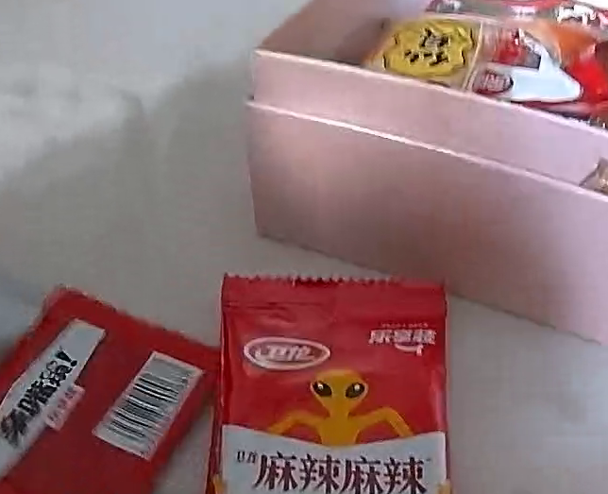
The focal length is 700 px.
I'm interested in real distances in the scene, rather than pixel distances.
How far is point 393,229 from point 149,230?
0.275ft

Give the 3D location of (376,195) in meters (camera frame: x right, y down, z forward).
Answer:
(0.020, -0.015, 0.198)

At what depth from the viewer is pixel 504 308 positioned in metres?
0.201

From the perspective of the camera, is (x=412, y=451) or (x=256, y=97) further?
(x=256, y=97)

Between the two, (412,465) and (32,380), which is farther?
(32,380)

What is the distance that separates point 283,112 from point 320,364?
0.071m

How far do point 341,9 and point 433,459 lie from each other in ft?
0.515

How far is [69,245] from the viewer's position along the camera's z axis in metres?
0.230

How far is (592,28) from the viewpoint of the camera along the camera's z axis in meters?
0.292

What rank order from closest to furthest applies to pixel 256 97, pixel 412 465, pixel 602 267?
pixel 412 465, pixel 602 267, pixel 256 97

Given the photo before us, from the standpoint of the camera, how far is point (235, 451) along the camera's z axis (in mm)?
156

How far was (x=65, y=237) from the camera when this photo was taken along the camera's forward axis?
0.234m

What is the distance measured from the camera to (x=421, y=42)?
0.768ft

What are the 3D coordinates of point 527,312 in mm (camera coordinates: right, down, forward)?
(65, 18, 197)

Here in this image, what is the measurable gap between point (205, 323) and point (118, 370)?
0.030 meters

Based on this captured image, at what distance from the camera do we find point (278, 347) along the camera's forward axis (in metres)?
0.175

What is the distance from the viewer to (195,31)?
348mm
